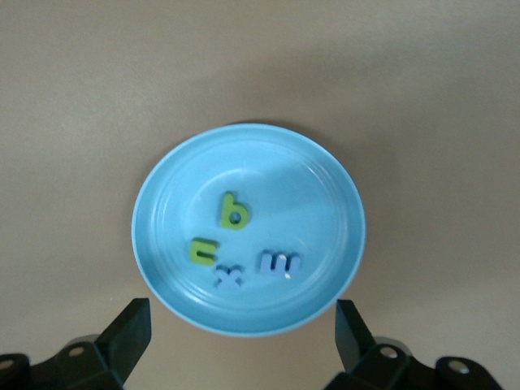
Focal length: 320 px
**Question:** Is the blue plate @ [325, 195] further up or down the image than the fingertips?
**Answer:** up

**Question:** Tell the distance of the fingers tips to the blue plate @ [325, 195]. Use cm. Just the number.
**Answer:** 14.9

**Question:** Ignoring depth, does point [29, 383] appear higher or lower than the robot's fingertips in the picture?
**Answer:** lower

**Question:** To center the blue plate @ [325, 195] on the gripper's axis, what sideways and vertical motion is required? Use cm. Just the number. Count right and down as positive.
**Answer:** (6.6, -5.5)

